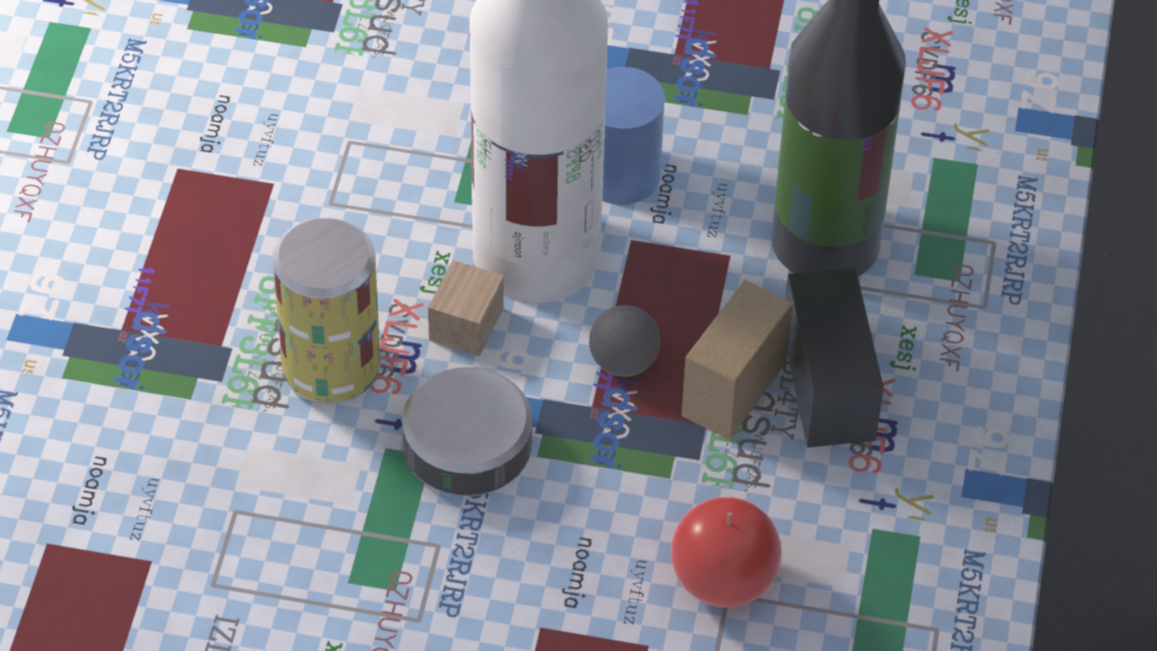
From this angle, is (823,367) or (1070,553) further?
(1070,553)

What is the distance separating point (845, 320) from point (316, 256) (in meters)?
0.351

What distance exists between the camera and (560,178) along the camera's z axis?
2183 millimetres

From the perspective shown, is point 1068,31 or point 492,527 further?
point 1068,31

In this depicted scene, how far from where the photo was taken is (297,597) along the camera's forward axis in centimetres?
213.3

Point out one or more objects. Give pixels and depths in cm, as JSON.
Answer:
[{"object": "box", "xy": [833, 358], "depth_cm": 218.1}, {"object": "block", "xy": [465, 307], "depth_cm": 223.3}]

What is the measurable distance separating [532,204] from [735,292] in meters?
0.146

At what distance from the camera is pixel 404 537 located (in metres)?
2.163

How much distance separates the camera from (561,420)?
2.222m

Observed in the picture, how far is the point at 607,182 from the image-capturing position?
7.613 feet

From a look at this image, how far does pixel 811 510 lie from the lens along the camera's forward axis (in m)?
2.181

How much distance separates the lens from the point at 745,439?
7.268ft

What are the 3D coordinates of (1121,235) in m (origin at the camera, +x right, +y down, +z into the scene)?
(0.570, -0.095, 3.506)

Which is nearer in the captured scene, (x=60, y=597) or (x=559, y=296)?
(x=60, y=597)

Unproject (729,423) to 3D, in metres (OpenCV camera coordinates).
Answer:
(0.099, 0.064, 2.200)

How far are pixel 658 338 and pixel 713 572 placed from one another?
0.663 ft

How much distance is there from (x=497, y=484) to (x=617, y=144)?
0.868ft

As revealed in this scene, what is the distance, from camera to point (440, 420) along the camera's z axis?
2.177 m
